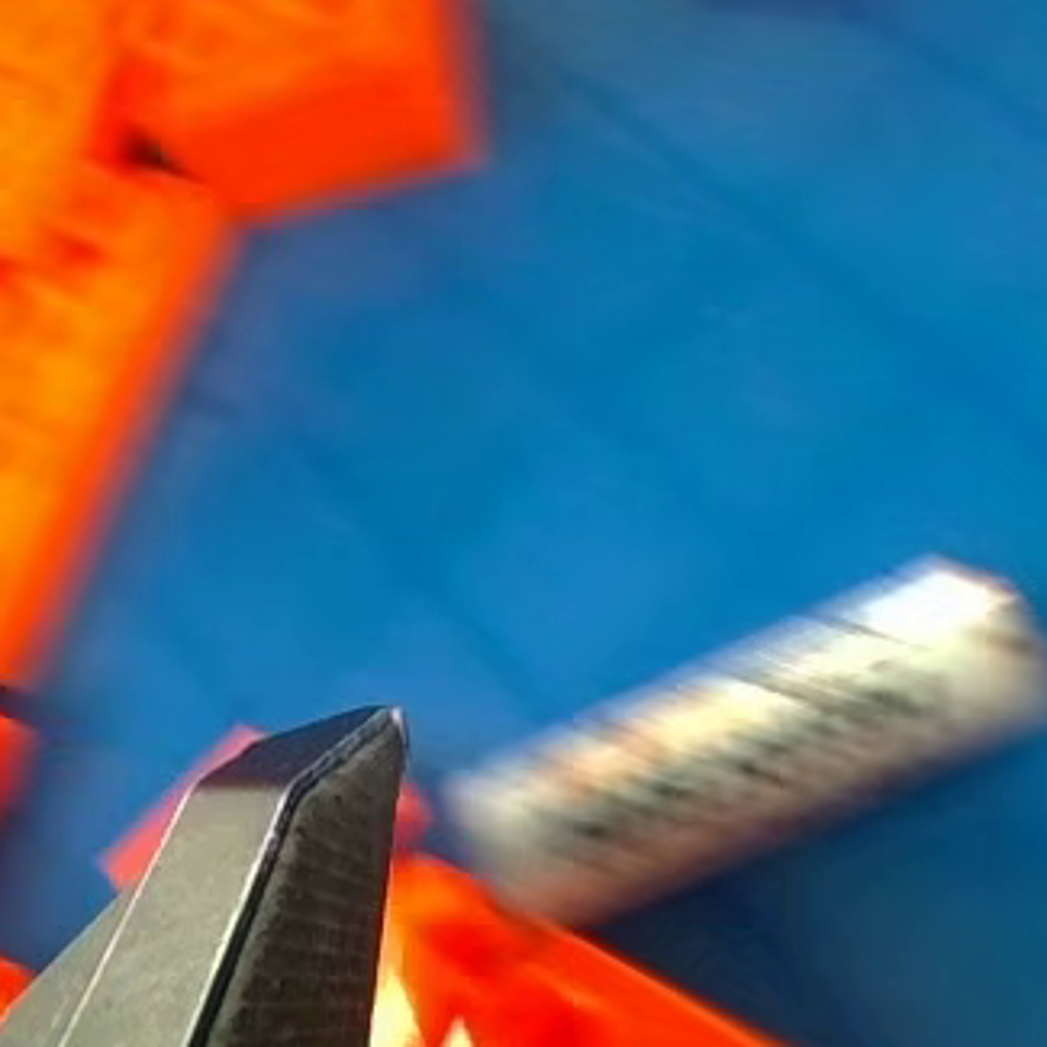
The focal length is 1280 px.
Quick question, how long is the small silver-grey cylindrical battery? I need it in millimetres. 58 mm
Please report the distance between the lens and the small silver-grey cylindrical battery. I need it in millimetres. 114 mm
